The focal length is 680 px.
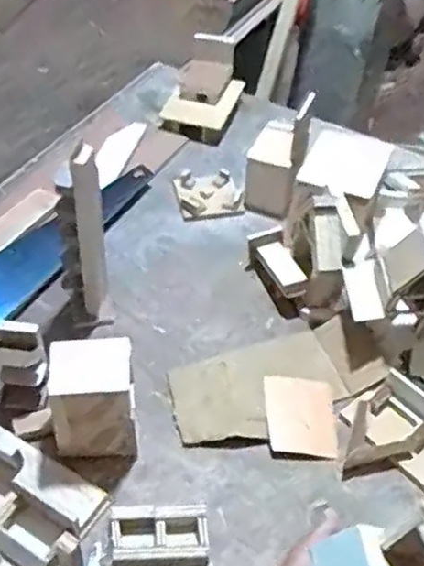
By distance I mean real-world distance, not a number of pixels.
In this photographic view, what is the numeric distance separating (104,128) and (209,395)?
640 mm

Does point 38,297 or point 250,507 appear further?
point 38,297

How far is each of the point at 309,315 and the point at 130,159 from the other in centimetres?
47.2

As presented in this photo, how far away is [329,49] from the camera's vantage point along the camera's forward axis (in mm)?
1935

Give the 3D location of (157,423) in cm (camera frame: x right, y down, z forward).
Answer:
(-7.2, 18.6, 88.5)

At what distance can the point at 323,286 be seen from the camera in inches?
40.31

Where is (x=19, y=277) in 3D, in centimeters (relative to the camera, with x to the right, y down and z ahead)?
(-29.7, -1.0, 103.3)

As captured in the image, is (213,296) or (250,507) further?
(213,296)

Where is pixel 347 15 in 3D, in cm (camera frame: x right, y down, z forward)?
(35.0, -69.6, 187.6)

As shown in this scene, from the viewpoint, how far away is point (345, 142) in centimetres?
112.6

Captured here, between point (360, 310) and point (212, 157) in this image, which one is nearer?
point (360, 310)

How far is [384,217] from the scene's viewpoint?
3.912ft

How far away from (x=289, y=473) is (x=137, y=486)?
0.194m

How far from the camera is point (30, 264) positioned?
41.08 inches

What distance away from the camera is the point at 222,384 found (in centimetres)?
92.0

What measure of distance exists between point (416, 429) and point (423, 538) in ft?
1.521

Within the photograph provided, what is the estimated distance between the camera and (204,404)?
0.904m

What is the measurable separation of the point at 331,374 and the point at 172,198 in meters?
0.444

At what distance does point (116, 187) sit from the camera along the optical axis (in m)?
1.218

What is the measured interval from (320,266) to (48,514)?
50.8 centimetres

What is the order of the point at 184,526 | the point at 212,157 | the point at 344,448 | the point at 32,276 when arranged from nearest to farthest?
the point at 184,526, the point at 344,448, the point at 32,276, the point at 212,157

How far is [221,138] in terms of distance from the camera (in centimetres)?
135.1

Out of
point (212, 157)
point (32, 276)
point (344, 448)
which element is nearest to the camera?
point (344, 448)
